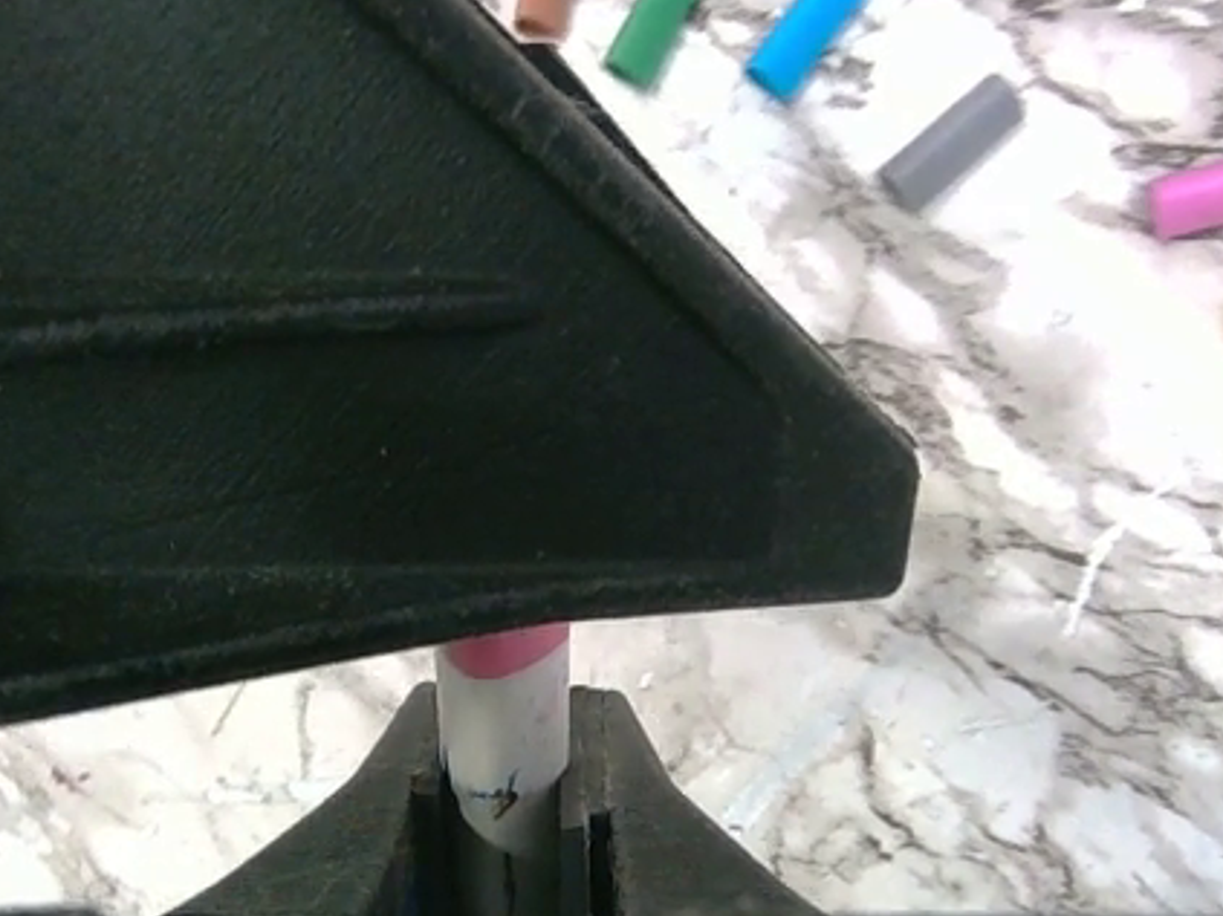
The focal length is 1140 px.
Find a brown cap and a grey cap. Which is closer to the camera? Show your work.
Brown cap: at (545, 7), depth: about 27.3 cm
Grey cap: at (987, 114), depth: about 23.6 cm
Comparison: 23.6 < 27.3
Closer: grey cap
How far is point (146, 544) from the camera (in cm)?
7.9
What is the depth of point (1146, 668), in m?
0.228
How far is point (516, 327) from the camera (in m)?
0.076
